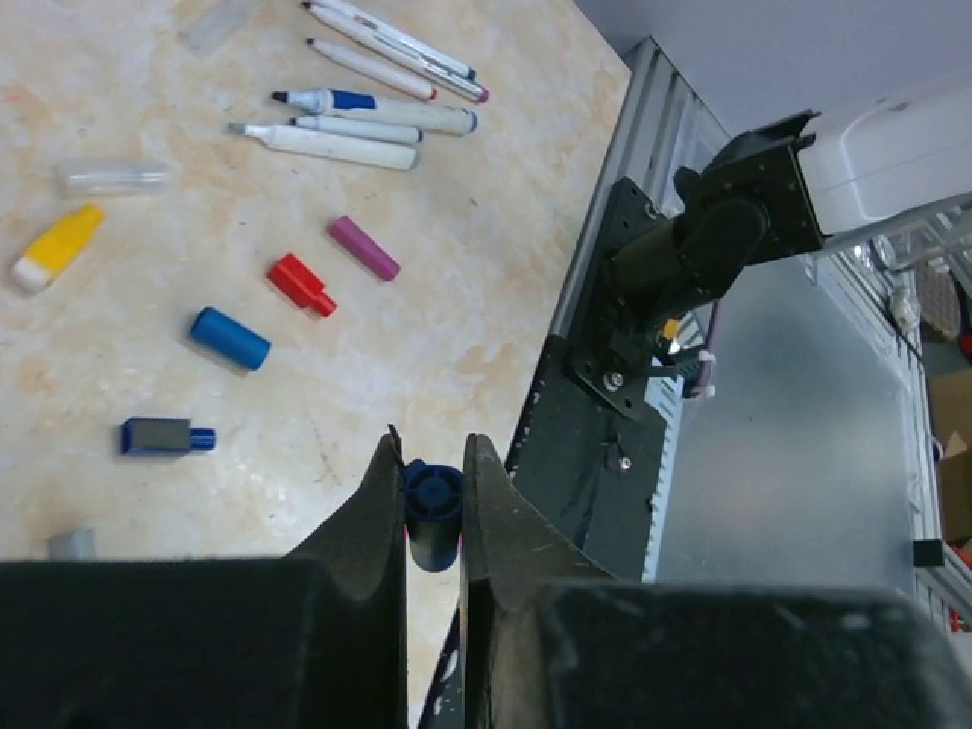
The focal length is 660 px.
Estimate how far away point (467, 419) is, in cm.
35.7
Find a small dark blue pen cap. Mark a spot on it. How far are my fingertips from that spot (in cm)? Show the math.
Where the fingertips would meet: pixel (442, 450), depth ~ 14.9 cm
Small dark blue pen cap: pixel (219, 333), depth ~ 27.0 cm
Ahead = object depth - fingertip depth = 27.0 - 14.9 = 12.1 cm
Right of the fingertips ~ -9.2 cm
Down from the fingertips ~ -3.2 cm
Straight-line distance = sqrt(ahead**2 + right**2 + down**2) = sqrt(12.1**2 + (-9.2)**2 + (-3.2)**2) = 15.5 cm
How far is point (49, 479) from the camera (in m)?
0.229
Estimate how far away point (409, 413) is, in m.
0.334
